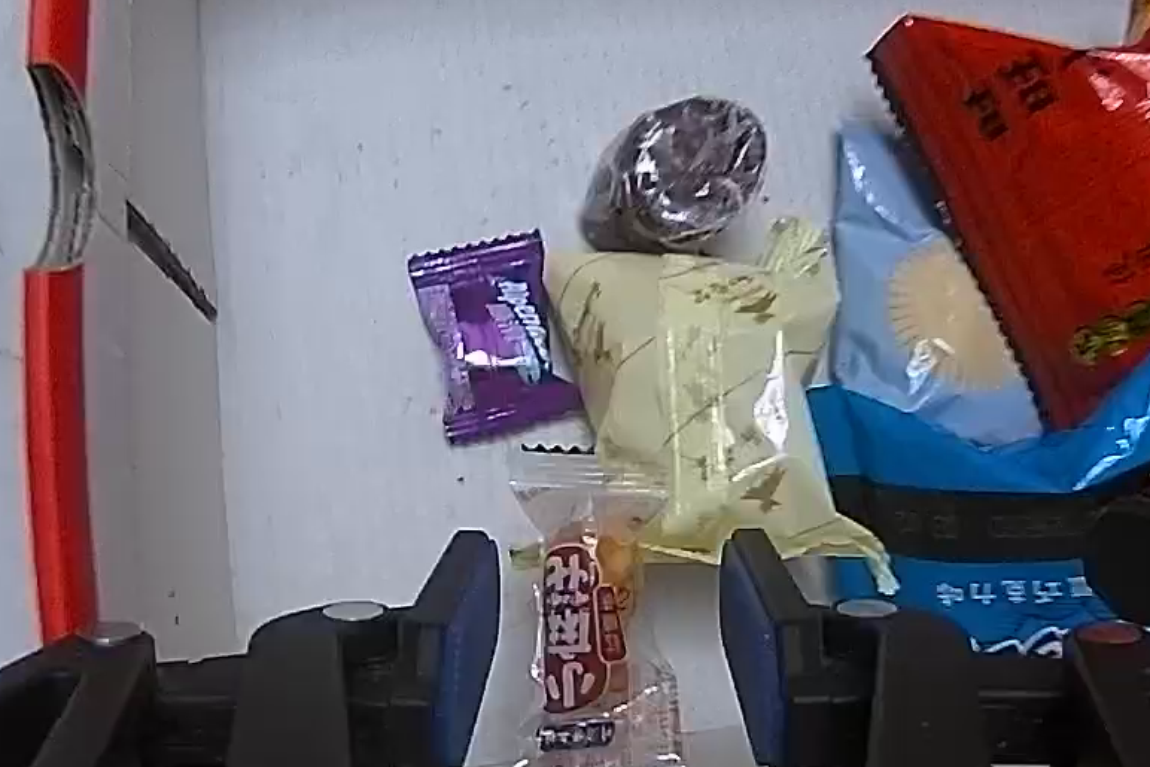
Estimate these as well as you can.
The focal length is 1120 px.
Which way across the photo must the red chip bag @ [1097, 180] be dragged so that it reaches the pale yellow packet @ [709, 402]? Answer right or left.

left

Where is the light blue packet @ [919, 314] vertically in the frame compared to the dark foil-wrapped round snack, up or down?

down

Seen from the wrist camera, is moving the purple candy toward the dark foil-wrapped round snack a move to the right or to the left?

right

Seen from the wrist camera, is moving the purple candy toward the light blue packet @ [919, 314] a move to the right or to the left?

right

